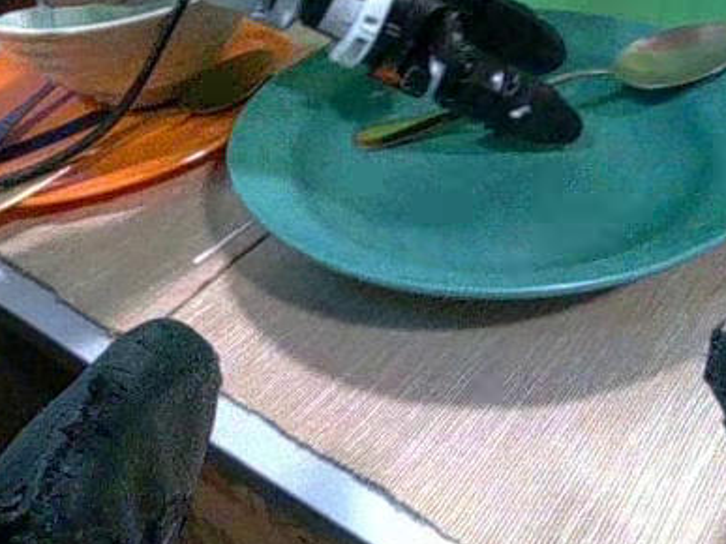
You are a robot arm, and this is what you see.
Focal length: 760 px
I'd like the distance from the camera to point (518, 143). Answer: 0.347 meters
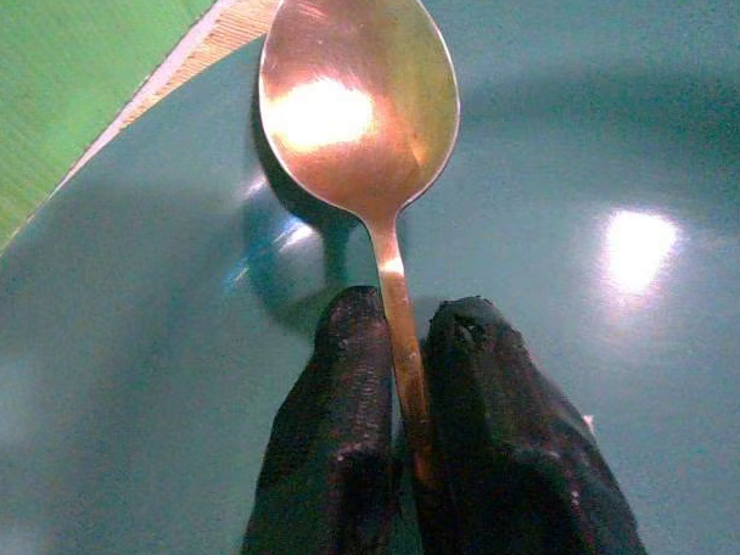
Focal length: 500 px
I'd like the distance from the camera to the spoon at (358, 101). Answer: 0.107 meters
